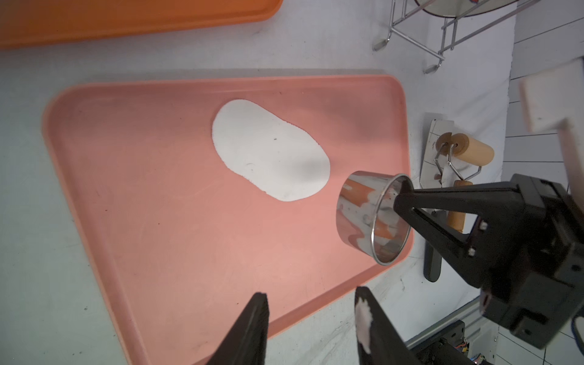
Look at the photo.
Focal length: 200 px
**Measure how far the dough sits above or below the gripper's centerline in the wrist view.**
up 1.6 centimeters

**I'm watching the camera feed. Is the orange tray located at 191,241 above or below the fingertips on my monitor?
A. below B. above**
B. above

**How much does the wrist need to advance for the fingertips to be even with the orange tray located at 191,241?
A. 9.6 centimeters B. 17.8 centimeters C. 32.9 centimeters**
A. 9.6 centimeters

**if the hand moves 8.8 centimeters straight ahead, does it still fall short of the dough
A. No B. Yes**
B. Yes

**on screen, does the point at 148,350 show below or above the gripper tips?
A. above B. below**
B. below

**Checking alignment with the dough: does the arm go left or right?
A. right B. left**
B. left

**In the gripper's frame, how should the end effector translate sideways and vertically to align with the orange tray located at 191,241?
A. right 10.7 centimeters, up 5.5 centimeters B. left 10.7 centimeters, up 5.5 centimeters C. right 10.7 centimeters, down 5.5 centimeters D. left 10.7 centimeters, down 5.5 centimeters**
D. left 10.7 centimeters, down 5.5 centimeters

